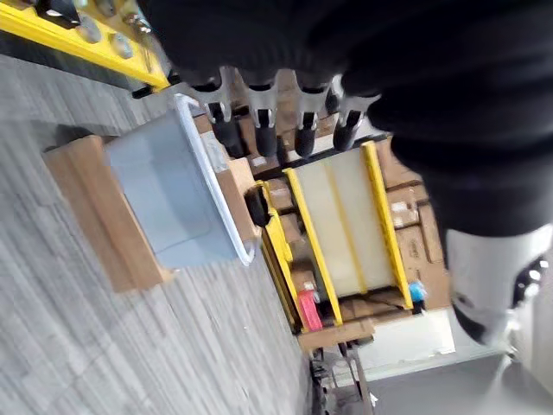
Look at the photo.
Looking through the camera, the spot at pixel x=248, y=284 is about 215 centimetres away.
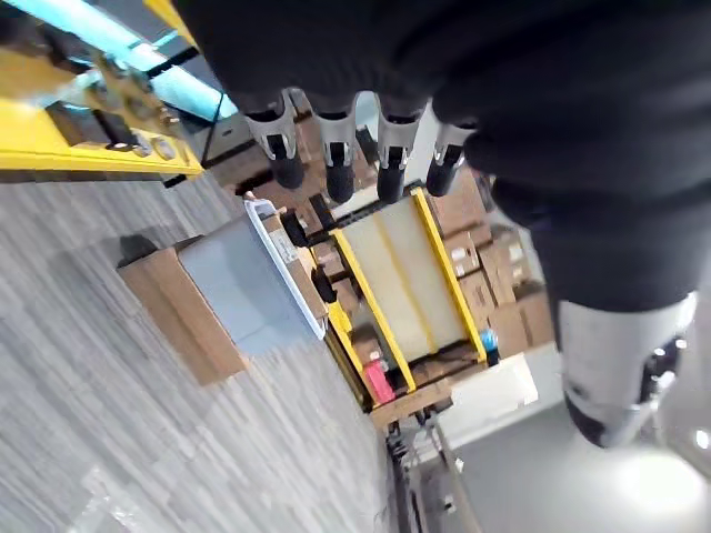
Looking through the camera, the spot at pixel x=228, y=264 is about 110 centimetres away.
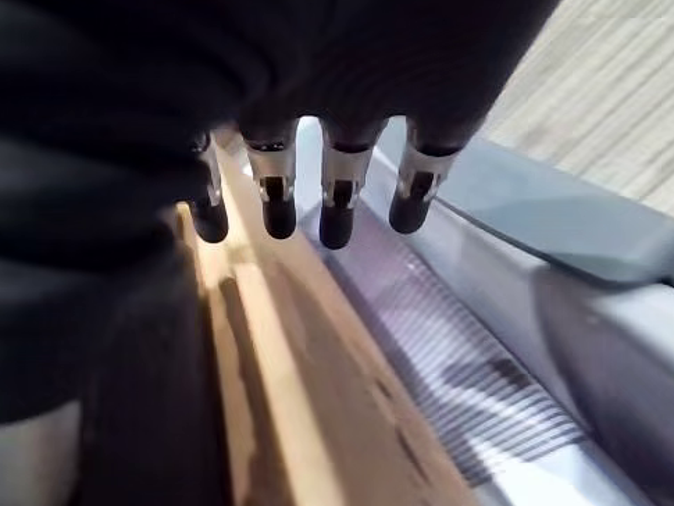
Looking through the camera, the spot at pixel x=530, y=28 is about 9 centimetres away.
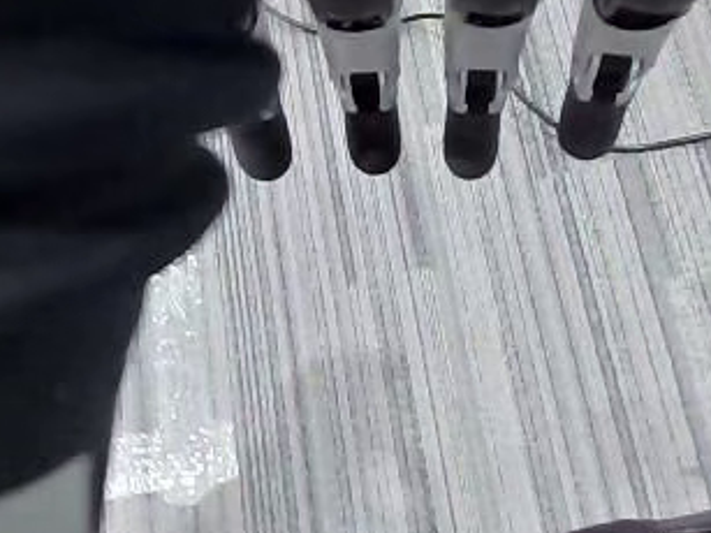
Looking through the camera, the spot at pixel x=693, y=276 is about 63 centimetres away.
